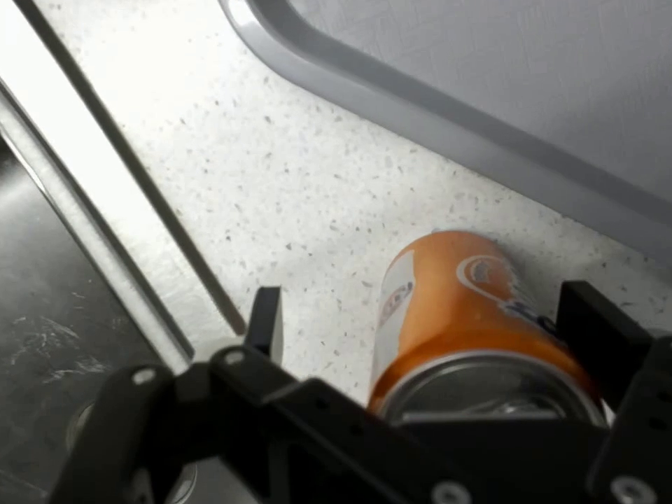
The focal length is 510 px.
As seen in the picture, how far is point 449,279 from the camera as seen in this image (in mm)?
155

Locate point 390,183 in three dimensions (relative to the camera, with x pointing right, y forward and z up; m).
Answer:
(0.022, 0.207, 0.028)

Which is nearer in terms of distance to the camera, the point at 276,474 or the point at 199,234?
the point at 276,474

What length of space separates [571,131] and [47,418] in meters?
0.453

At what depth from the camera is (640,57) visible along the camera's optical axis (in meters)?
0.181

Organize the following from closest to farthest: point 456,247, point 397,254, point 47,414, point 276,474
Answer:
point 276,474, point 456,247, point 397,254, point 47,414

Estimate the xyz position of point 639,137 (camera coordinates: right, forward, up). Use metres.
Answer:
(0.110, 0.188, 0.042)

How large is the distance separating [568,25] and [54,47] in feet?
0.657

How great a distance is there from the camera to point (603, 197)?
0.182 m

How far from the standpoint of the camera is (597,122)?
18.9 cm

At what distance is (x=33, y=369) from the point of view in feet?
1.375

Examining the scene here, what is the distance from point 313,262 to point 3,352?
0.339 meters

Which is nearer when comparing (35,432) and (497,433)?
(497,433)

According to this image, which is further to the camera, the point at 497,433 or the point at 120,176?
the point at 120,176

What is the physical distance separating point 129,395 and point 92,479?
0.022 m

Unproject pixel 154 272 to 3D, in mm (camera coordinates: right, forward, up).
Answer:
(-83, 231, -9)

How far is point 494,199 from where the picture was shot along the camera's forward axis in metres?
0.204

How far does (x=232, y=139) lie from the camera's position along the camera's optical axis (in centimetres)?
21.0

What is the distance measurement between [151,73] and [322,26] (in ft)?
0.240

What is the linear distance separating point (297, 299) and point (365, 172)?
0.210ft

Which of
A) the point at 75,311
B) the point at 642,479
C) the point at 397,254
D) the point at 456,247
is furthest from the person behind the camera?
the point at 75,311

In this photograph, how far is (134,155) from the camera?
0.218 metres

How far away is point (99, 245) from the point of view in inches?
9.20
